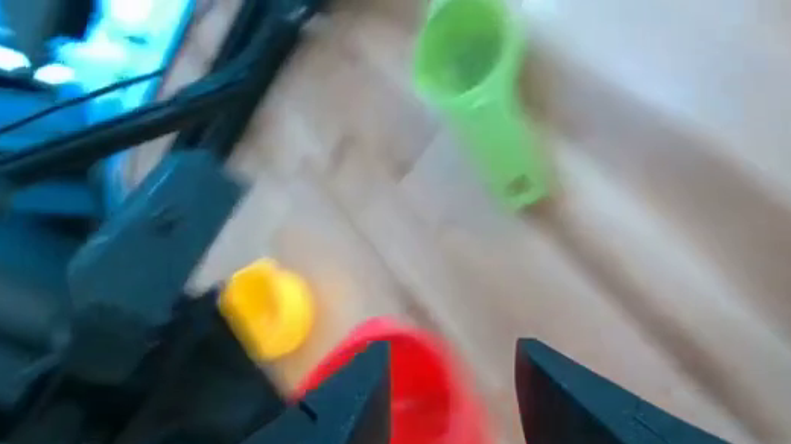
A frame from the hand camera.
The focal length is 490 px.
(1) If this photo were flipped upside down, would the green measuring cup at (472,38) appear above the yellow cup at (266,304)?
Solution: no
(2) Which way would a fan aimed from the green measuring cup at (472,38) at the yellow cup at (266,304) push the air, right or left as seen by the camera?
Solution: left
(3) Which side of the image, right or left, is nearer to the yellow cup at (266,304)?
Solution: left
